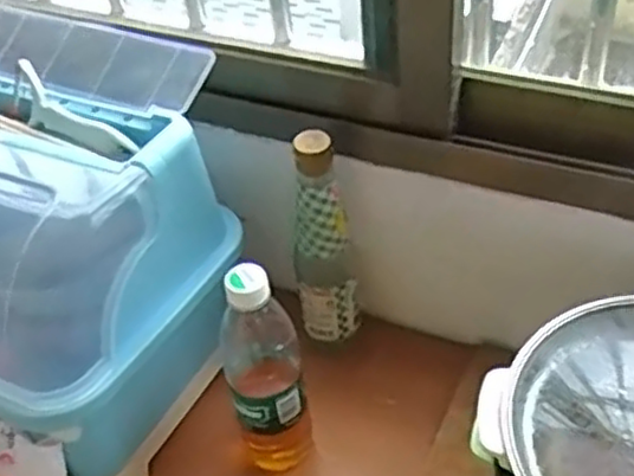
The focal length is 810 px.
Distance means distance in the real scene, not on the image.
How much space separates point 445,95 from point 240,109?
0.211 metres

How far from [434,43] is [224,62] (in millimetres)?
203

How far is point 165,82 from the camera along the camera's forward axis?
73.4cm

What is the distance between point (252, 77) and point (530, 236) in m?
0.294

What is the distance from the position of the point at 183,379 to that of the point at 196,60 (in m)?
0.298

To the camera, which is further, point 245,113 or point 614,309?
point 245,113

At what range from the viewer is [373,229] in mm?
799

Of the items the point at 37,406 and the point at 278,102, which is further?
the point at 278,102

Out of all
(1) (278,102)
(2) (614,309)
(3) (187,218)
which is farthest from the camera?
(1) (278,102)

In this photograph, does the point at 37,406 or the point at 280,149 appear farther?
the point at 280,149

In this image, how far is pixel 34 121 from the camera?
73.5 cm

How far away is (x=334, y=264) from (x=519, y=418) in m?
0.296

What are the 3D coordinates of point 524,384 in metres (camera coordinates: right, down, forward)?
(0.150, 0.106, 0.586)

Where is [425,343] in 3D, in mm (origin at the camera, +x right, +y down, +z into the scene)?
(111, 109, 834)

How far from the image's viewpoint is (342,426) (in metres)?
0.781

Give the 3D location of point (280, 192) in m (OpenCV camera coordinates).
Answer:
(-0.038, -0.048, 0.850)

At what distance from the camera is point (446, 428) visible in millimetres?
756

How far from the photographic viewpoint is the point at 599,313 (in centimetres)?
61.7

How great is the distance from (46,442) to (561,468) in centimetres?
39.4

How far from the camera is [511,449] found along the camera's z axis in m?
0.540

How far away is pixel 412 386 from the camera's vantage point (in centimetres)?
79.9

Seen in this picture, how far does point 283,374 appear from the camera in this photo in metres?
0.680

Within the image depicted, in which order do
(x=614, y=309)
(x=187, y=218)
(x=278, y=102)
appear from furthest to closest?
1. (x=278, y=102)
2. (x=187, y=218)
3. (x=614, y=309)
